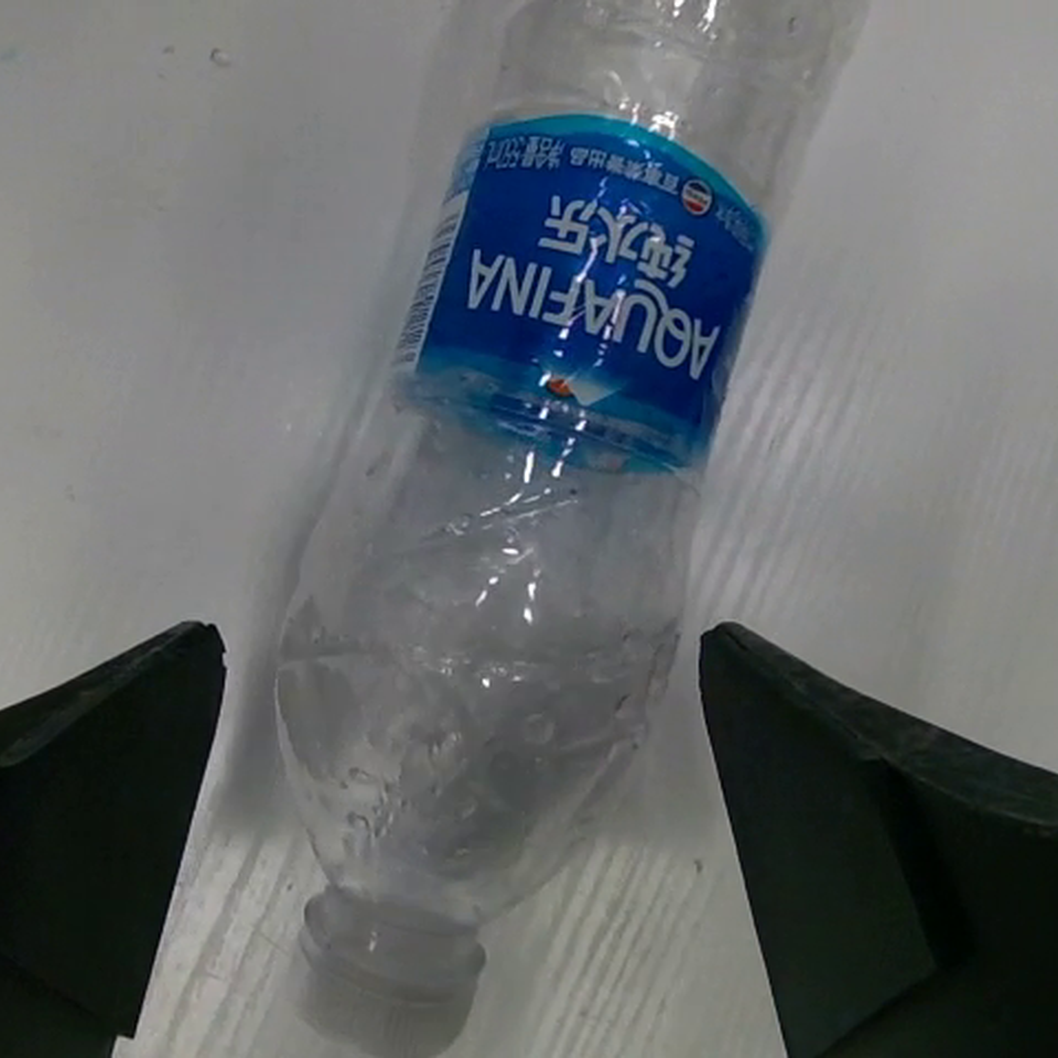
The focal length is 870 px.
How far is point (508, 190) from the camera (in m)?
0.130
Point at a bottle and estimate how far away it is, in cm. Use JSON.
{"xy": [477, 651], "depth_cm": 14.7}
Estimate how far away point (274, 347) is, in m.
0.182
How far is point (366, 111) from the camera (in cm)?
18.5
